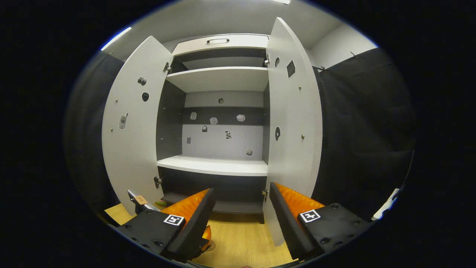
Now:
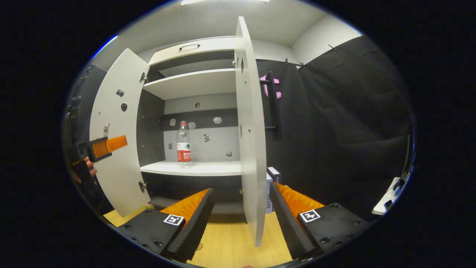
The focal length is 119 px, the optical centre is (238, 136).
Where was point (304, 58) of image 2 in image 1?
[324, 62]
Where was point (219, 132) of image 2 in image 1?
[242, 130]
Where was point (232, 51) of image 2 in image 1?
[263, 50]
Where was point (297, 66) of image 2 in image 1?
[319, 70]
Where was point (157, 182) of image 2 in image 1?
[173, 178]
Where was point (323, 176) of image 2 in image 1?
[333, 181]
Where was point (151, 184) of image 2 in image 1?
[166, 180]
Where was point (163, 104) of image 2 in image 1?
[184, 97]
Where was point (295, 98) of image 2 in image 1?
hidden
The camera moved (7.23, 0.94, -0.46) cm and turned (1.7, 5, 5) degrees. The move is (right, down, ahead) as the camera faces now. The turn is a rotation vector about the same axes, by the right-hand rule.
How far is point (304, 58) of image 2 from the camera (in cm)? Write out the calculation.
Same point in image 1: (324, 62)
Lens distortion: too large to triangulate
Estimated depth ≈ 123.1 cm
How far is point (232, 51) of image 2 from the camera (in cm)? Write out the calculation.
Same point in image 1: (263, 50)
Lens distortion: too large to triangulate
Estimated depth ≈ 43.5 cm
